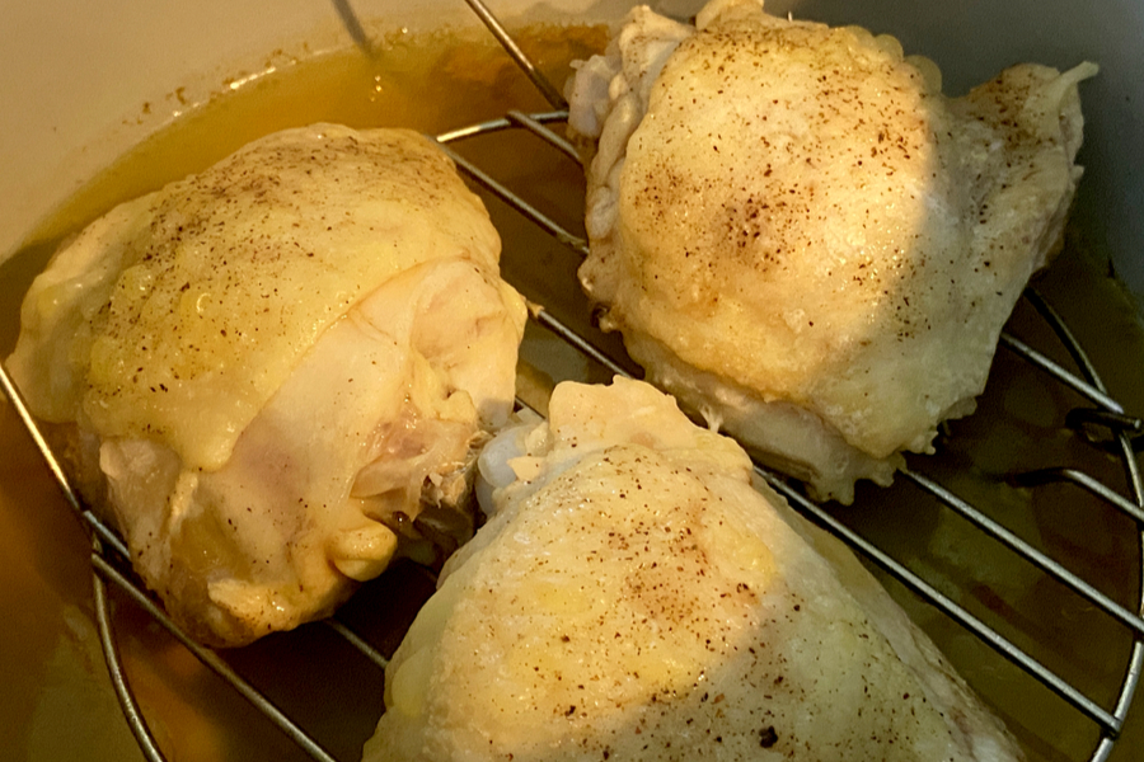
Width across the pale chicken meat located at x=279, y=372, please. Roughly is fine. 0.09 metres or so.
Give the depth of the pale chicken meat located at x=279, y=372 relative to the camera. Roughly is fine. That's 0.24 metres.
